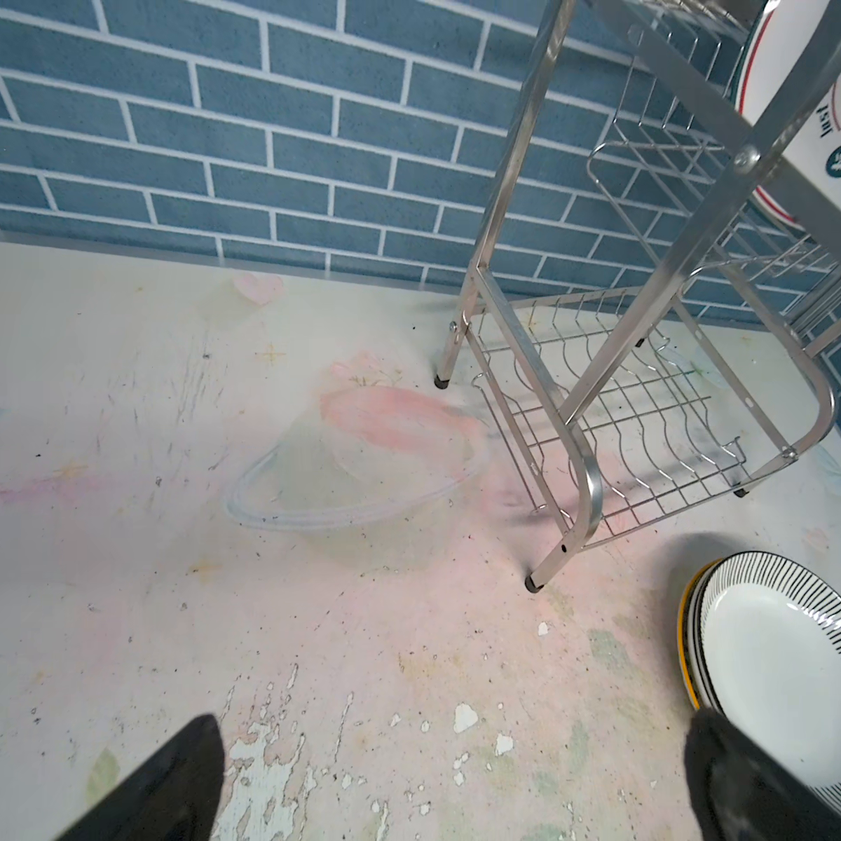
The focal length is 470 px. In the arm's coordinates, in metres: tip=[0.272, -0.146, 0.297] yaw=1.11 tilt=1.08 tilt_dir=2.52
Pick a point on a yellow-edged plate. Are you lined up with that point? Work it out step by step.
Yellow-edged plate: at (683, 642)
Where the gripper would land if it went straight down: (334, 766)
Error right in the picture ~ 0.281 m
Error up in the picture ~ 0.084 m
Picture right, in the arm's axes = (cos(yaw), sin(yaw)) = (cos(1.11), sin(1.11)) = (0.445, 0.896)
Picture up, in the arm's axes = (-sin(yaw), cos(yaw)) = (-0.896, 0.445)
Move = error right * picture right + error up * picture up = 0.281 * (0.445, 0.896) + 0.084 * (-0.896, 0.445) = (0.050, 0.289) m
Target = tip + move = (0.272, -0.146) + (0.050, 0.289) = (0.322, 0.143) m
Length of the move = sqrt(0.050**2 + 0.289**2) = 0.293 m
Lined up (within 0.02 m)? 0.293 >= 0.02, so no
